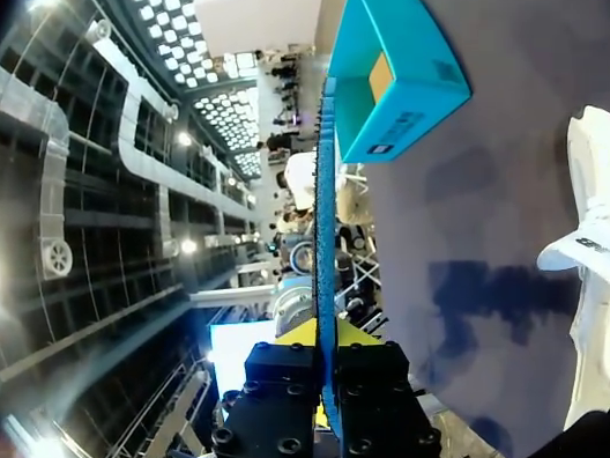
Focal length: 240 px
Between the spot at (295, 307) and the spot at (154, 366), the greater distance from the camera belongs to the spot at (154, 366).
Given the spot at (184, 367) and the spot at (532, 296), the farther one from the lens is the spot at (184, 367).
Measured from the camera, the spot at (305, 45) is 486 centimetres away.
